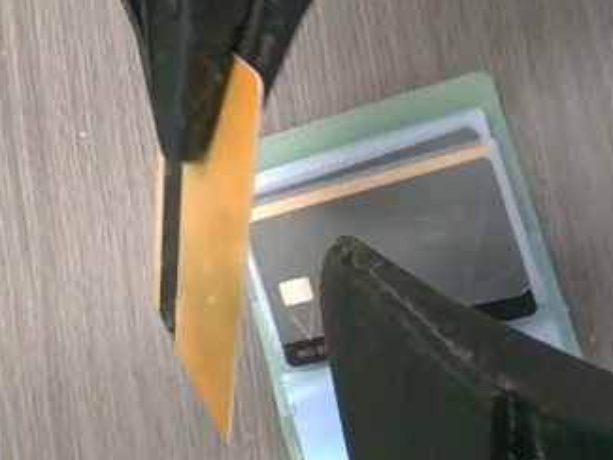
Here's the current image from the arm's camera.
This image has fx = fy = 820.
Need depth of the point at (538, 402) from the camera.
about 8.0 centimetres
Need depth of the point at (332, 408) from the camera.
about 30.0 centimetres
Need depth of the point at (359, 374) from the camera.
about 12.9 centimetres
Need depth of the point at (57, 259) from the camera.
about 32.9 centimetres
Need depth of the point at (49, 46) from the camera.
about 32.9 centimetres
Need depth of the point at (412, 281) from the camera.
about 12.4 centimetres
